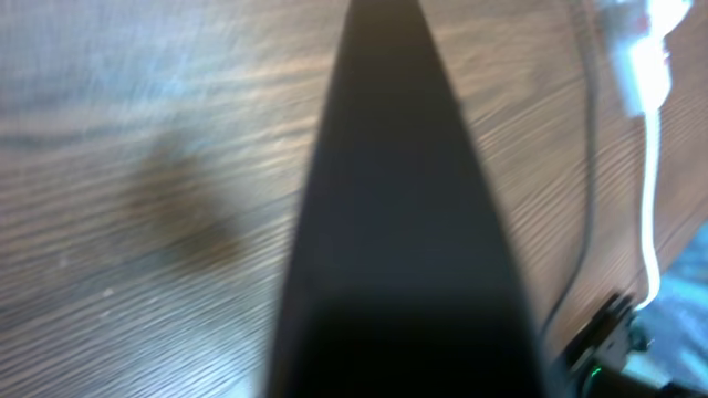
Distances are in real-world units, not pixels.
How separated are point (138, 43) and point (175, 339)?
146 mm

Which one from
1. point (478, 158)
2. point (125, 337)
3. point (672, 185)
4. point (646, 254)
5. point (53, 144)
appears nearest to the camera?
point (53, 144)

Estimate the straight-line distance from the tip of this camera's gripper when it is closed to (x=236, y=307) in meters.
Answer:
0.127

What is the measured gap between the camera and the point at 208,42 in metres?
0.181

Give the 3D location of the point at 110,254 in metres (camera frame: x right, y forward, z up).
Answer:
(-0.114, 0.166, -0.026)

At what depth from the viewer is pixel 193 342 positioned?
0.188 m

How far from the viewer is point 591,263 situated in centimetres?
43.2

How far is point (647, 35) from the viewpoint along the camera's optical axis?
378 mm

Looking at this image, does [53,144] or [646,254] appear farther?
[646,254]

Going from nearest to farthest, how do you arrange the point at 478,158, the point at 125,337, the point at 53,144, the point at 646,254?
the point at 53,144, the point at 125,337, the point at 478,158, the point at 646,254

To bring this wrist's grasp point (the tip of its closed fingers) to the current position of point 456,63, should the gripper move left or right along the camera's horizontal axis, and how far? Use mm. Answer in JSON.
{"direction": "right", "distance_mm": 79}

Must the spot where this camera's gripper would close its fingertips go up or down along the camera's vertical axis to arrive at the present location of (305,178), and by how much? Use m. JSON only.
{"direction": "up", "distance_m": 0.047}

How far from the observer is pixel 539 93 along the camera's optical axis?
342mm

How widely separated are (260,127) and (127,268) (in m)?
0.096

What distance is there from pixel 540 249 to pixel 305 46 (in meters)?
0.304

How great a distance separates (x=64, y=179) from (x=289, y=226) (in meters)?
0.108

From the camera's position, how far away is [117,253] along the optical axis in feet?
0.549

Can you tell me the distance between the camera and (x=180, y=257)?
18.3 centimetres

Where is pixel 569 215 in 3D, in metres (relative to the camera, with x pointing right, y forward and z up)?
(0.235, 0.392, -0.017)

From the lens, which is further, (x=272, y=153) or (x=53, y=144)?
(x=272, y=153)

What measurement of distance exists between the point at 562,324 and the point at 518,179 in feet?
0.634

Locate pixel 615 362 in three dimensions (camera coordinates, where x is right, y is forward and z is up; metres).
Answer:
(0.309, 0.422, -0.193)

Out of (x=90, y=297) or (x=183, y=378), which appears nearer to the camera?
(x=90, y=297)

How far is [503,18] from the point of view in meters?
0.304

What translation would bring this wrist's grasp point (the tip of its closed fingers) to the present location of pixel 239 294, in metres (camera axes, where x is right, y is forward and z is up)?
(-0.064, 0.105, -0.019)

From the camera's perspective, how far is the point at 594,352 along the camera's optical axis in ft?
1.288

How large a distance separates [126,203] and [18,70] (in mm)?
66
